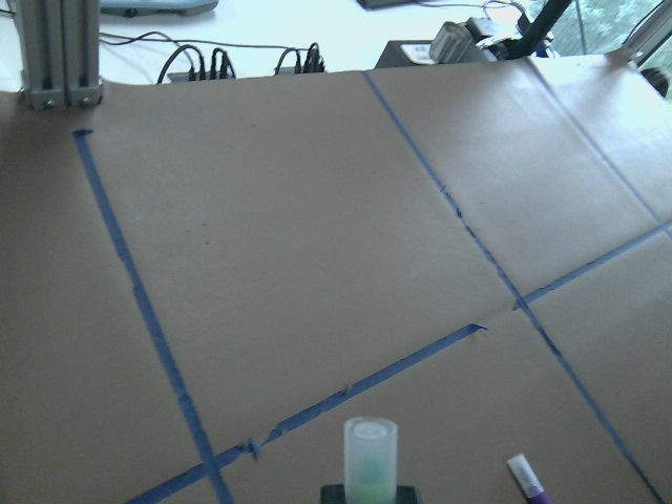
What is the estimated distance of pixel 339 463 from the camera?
40.5 centimetres

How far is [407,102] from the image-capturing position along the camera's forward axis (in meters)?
0.724

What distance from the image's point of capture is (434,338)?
0.510 meters

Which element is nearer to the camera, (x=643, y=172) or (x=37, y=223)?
(x=37, y=223)

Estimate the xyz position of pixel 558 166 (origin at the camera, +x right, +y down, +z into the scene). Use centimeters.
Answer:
(35.6, -14.2, 78.5)

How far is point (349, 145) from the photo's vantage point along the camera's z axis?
624mm

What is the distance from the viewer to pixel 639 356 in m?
0.614

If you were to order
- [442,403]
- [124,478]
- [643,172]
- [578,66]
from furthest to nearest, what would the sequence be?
[578,66] > [643,172] > [442,403] > [124,478]

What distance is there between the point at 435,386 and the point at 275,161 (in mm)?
301

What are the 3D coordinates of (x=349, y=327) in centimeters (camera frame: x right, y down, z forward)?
(1.2, 7.1, 47.9)

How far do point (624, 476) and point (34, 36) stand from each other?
2.295ft

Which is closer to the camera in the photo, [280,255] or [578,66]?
[280,255]

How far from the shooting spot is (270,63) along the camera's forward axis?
81.4cm

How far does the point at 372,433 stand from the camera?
0.466ft

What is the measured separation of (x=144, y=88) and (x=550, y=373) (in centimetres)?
55.2

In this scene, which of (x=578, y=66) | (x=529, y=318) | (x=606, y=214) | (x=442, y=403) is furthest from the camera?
(x=578, y=66)

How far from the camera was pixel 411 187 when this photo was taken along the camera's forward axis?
624mm

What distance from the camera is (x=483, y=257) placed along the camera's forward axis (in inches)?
23.78

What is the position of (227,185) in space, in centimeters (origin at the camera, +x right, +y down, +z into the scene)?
(-11.5, -7.3, 51.7)

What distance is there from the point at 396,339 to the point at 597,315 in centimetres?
30.7

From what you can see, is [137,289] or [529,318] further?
[529,318]

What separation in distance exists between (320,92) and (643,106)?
79.0 cm

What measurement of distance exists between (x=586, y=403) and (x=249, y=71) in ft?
2.182
